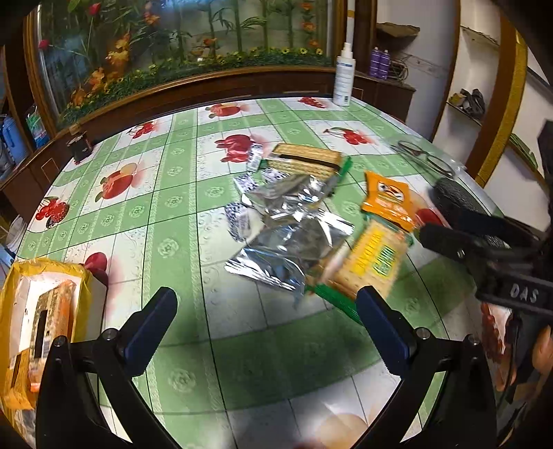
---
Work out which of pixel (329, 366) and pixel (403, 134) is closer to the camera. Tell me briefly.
Pixel (329, 366), by the look of it.

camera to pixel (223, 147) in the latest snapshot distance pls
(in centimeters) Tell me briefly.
About 31.4 cm from the camera.

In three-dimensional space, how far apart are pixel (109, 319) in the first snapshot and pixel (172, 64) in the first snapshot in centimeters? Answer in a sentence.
They're about 120.3 cm apart.

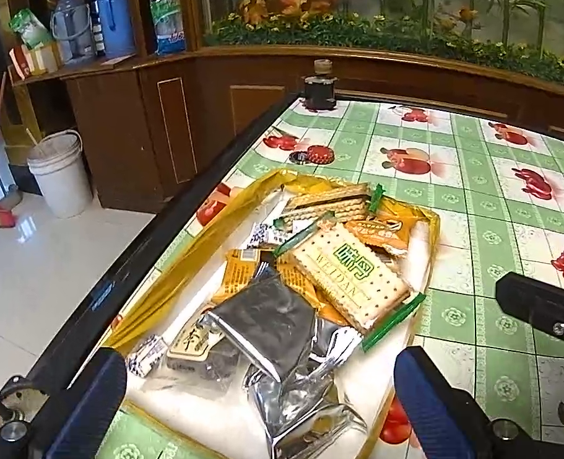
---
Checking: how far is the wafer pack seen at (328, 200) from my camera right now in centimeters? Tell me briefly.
Roughly 37.3 cm.

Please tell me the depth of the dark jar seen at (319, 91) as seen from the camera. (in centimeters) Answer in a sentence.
That's 68.1 cm.

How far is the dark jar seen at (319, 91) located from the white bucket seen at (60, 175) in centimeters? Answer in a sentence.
The distance is about 151.3 cm.

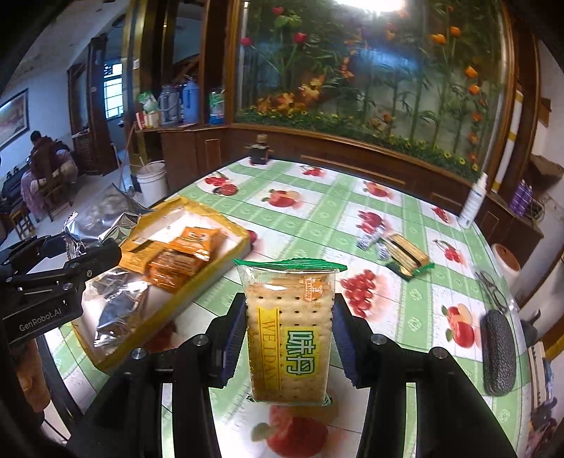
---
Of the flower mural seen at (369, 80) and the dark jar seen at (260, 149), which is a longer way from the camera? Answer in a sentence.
It would be the flower mural.

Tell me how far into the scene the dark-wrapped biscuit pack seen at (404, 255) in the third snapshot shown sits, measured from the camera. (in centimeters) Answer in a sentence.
It's about 32.7 cm away.

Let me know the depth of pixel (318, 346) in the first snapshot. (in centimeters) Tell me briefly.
13.8 cm.

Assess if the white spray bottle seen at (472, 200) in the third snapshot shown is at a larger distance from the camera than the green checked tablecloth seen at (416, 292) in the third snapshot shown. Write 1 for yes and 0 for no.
1

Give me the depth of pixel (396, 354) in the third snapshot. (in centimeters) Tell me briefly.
Close to 6.4 cm.

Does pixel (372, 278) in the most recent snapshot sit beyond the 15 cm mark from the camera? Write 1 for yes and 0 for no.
1

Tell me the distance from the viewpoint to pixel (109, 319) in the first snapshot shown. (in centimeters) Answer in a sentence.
The depth is 14.6 cm.

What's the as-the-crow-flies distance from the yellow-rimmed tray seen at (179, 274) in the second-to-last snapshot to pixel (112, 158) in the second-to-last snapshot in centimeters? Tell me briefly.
Roughly 153.0 cm in a straight line.

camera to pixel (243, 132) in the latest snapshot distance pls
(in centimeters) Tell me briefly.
About 132.8 cm.

